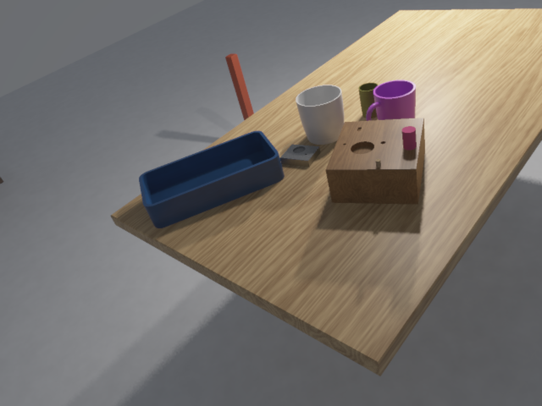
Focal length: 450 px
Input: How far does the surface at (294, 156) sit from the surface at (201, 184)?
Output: 21 centimetres
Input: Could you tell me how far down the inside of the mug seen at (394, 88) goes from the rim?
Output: 8 centimetres
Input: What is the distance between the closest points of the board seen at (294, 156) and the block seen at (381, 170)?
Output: 6 centimetres
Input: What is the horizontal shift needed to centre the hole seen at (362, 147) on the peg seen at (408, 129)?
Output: 8 centimetres
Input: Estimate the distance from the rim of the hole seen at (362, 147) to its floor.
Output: 1 centimetre
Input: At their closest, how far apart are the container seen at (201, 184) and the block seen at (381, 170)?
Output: 12 centimetres
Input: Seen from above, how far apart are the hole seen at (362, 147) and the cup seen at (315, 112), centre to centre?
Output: 21 centimetres
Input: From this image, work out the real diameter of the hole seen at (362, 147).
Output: 4 centimetres
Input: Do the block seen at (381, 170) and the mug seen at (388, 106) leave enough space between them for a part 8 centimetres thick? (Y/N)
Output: N
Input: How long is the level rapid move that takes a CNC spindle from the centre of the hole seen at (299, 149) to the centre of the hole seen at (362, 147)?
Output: 18 centimetres
